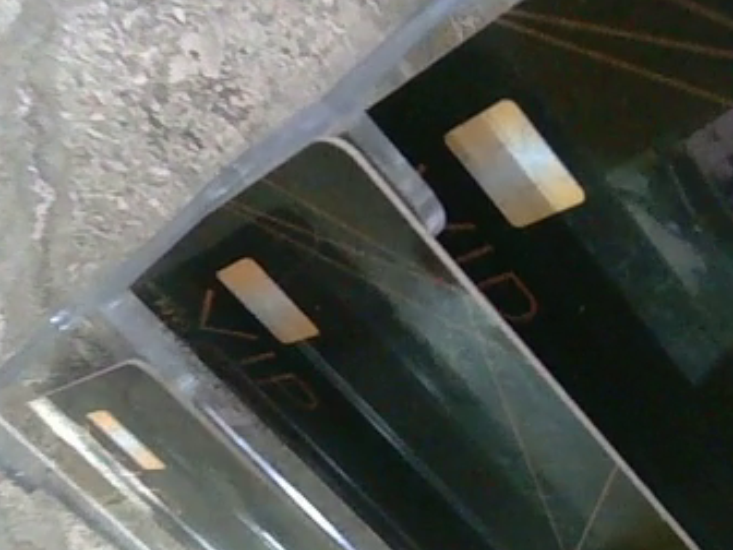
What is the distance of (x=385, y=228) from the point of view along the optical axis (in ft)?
0.26

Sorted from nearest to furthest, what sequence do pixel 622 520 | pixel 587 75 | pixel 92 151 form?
pixel 587 75
pixel 622 520
pixel 92 151

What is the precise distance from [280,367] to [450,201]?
0.105 feet

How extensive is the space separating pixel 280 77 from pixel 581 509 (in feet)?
0.27

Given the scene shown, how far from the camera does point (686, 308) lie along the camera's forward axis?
0.07m

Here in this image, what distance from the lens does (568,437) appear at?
84mm

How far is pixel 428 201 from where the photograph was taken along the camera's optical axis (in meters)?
0.08

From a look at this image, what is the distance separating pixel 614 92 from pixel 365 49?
80 millimetres

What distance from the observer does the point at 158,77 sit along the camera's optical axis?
0.13m

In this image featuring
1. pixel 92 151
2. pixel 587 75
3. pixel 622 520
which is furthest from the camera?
pixel 92 151

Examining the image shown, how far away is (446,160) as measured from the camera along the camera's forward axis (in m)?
0.07

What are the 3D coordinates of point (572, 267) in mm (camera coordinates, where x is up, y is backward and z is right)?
(1, -74, 18)

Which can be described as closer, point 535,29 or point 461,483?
point 535,29

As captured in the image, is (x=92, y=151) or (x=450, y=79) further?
(x=92, y=151)

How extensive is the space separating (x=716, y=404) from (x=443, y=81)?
0.04 m

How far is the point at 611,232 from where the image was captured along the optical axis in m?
0.07

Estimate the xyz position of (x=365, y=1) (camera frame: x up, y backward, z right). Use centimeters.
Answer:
(4.4, -13.9, 0.0)

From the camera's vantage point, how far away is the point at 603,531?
0.09 meters

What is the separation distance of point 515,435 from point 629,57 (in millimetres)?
40

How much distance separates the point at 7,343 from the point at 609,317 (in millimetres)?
93

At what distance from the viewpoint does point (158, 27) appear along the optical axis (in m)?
0.13

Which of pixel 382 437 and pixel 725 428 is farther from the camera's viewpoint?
pixel 382 437

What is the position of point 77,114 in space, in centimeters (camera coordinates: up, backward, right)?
(2.4, -12.8, -4.3)
